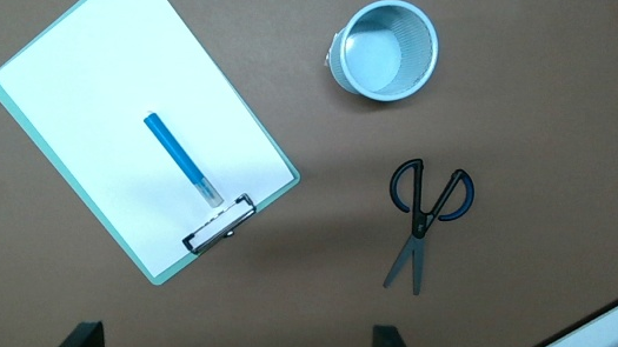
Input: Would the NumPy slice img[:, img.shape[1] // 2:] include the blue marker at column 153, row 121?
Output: no
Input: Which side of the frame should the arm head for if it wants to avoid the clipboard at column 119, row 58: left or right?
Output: right
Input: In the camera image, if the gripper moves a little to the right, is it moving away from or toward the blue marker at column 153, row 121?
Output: away from
